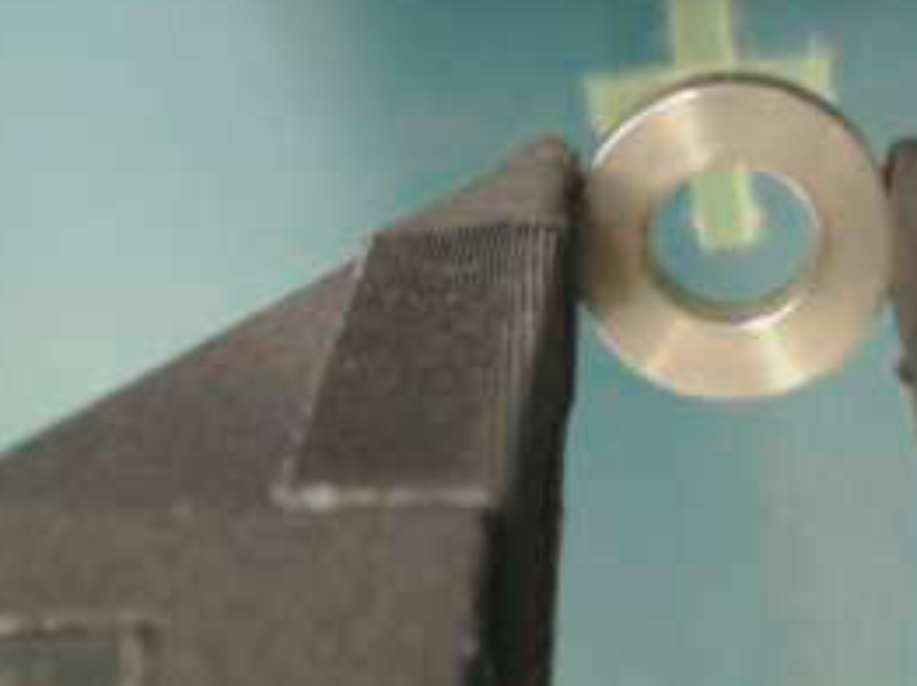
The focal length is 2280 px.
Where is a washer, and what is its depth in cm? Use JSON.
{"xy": [715, 351], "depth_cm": 15.7}
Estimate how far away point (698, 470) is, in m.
0.225
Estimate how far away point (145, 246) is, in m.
0.219
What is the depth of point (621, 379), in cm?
22.2
